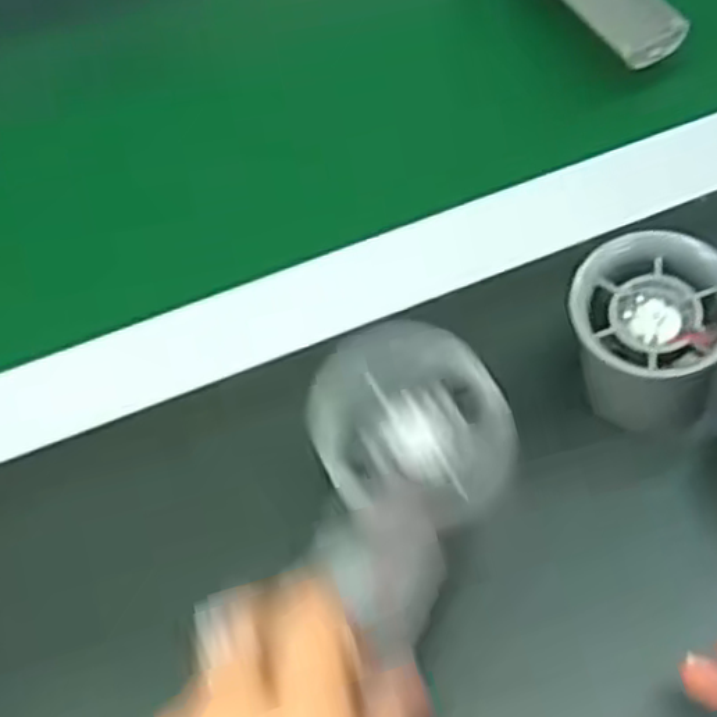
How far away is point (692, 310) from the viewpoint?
31.7cm

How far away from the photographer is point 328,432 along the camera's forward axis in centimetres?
30.5

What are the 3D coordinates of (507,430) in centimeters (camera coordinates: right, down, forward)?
(4.7, 2.2, 30.1)

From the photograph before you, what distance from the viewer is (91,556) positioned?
14.82 inches

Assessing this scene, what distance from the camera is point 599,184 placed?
0.43m

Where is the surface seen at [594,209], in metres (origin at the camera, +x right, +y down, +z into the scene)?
(0.105, -0.066, 0.422)

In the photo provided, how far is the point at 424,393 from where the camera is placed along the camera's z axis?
0.32 meters

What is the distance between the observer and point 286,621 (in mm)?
282

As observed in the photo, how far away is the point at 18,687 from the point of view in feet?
1.18

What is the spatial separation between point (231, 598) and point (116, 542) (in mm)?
104

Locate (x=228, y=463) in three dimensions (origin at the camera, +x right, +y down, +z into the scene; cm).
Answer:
(-4.5, 3.9, 38.6)

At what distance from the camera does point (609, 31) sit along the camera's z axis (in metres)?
0.42

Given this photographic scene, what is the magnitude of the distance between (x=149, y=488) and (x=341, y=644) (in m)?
0.13

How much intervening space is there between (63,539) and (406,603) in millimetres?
143

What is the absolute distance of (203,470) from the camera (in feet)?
1.27
